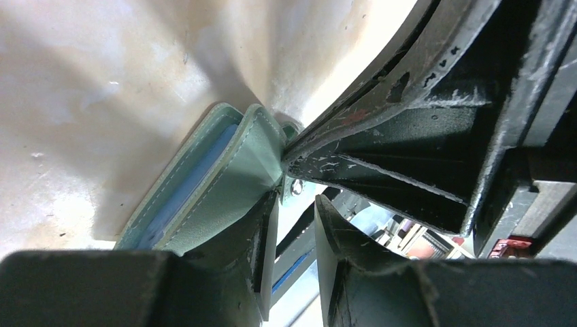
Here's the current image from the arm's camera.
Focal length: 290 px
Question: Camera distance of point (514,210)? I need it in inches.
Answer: 2.9 inches

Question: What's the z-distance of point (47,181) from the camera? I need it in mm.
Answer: 80 millimetres

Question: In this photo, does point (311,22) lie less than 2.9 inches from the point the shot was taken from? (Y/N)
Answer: N

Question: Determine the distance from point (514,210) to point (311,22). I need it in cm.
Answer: 9.4 centimetres

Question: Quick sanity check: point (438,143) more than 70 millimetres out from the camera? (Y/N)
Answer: Y

